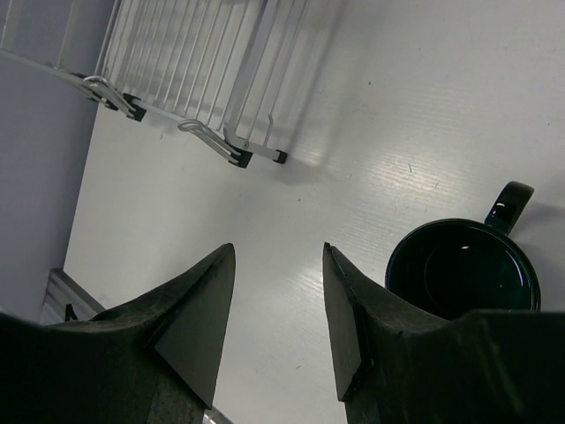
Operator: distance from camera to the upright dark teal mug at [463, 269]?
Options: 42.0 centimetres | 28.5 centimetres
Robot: 28.5 centimetres
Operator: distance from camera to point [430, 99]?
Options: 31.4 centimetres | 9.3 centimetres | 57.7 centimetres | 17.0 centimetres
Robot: 31.4 centimetres
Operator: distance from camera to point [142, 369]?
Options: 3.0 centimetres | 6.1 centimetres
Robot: 6.1 centimetres
